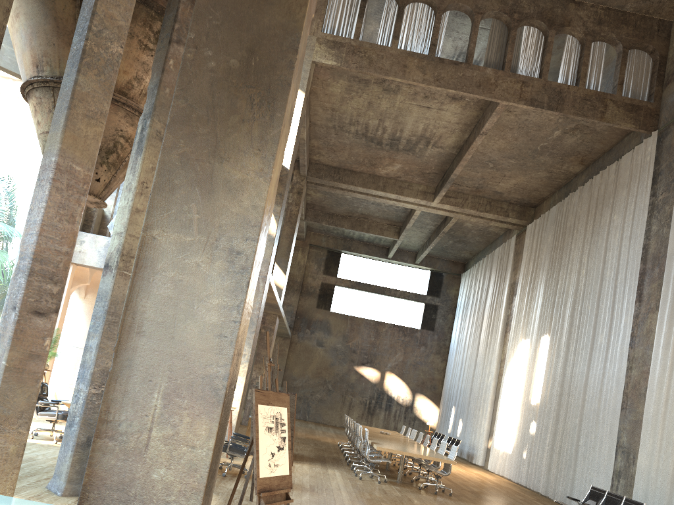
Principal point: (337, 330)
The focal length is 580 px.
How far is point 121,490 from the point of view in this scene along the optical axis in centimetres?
521

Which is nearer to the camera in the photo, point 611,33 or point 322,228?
point 611,33

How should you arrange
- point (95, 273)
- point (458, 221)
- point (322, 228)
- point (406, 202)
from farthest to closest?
point (322, 228) > point (458, 221) > point (406, 202) > point (95, 273)

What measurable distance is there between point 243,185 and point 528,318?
583 inches

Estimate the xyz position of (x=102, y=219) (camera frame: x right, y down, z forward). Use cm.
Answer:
(-599, -283, 1477)

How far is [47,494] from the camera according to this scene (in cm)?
615

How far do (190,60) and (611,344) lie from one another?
35.8 feet

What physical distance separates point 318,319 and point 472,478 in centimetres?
1448

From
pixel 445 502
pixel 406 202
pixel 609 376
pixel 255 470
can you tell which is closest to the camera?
pixel 255 470

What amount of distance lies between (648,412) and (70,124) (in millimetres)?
10816

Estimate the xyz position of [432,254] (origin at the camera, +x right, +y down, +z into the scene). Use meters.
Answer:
(4.80, -3.83, 29.17)

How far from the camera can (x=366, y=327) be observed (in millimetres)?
29321

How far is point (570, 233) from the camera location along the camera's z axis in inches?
650

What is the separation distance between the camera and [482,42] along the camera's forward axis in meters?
18.7

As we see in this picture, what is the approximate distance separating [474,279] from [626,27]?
13.8 m

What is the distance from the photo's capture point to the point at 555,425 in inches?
589

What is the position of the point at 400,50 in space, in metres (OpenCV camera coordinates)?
(1.43, -6.31, 13.04)

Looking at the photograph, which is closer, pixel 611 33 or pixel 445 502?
pixel 445 502

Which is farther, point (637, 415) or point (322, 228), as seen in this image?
point (322, 228)

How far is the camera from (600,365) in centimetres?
1324

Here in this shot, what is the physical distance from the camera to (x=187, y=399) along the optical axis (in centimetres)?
532

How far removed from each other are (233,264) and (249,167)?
955mm

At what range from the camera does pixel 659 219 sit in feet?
40.5
